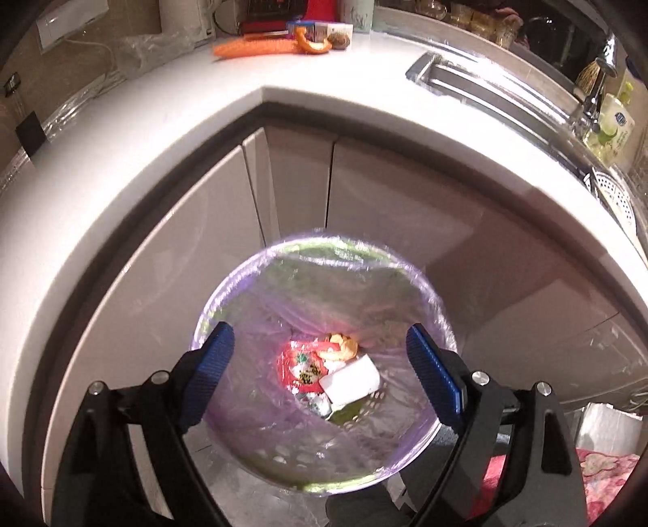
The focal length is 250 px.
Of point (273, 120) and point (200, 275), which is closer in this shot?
point (273, 120)

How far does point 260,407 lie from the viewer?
24.1 cm

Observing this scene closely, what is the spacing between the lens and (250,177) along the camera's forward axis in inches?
10.14

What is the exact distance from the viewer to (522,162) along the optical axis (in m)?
0.146

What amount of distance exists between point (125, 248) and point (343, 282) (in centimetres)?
23.2

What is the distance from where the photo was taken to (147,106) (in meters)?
0.177

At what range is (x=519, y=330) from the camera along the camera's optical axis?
0.264m

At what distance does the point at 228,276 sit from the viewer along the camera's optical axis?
252mm

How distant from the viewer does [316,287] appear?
30.9 centimetres

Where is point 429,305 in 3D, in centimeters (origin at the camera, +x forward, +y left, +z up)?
(25.0, -11.9, -4.5)

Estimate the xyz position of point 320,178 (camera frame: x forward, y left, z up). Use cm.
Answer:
(26.6, -0.1, 9.5)

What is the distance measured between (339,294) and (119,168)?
277 mm

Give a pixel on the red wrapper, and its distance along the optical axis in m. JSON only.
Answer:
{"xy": [302, 365], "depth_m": 0.407}

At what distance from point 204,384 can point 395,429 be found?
9.39 inches

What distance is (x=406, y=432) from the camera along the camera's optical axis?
0.662ft

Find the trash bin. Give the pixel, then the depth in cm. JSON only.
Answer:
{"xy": [429, 299], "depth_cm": 25.0}

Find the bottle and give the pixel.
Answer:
[613,129]

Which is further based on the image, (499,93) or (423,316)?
(499,93)

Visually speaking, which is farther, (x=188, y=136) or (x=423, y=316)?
(x=423, y=316)

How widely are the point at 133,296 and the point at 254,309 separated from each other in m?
0.149
